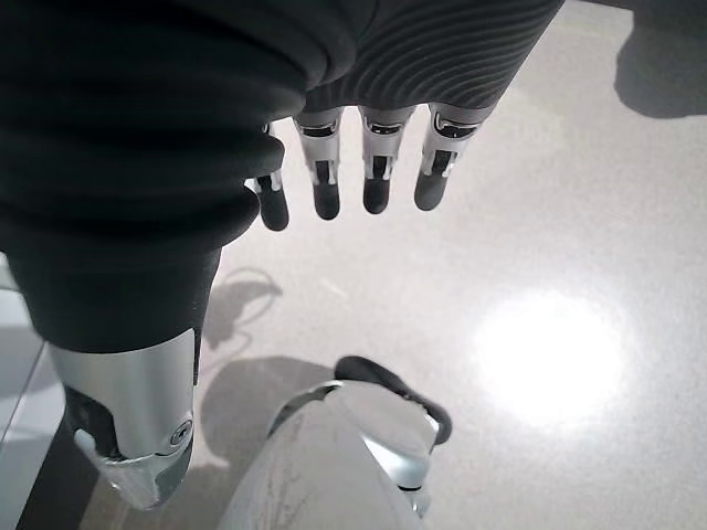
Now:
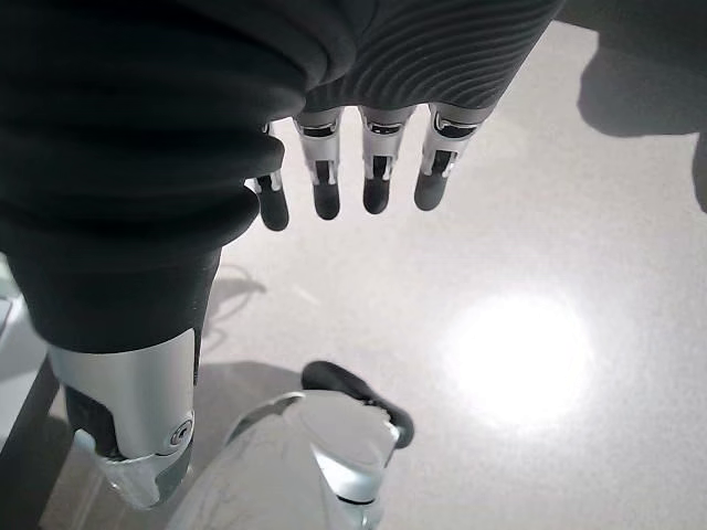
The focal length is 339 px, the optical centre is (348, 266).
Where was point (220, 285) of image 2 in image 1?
[251, 282]
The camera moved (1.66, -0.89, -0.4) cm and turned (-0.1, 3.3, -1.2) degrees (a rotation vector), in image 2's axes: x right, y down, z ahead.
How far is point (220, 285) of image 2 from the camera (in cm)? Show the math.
In image 1: (251, 282)
Lens distortion: small
With the camera's turn undone = (251, 282) rotated by (0.1, -3.3, 1.2) degrees = (229, 279)
Disparity in x = 229 - 220 = 9 px, too small to triangulate
Depth ≈ 55.3 cm
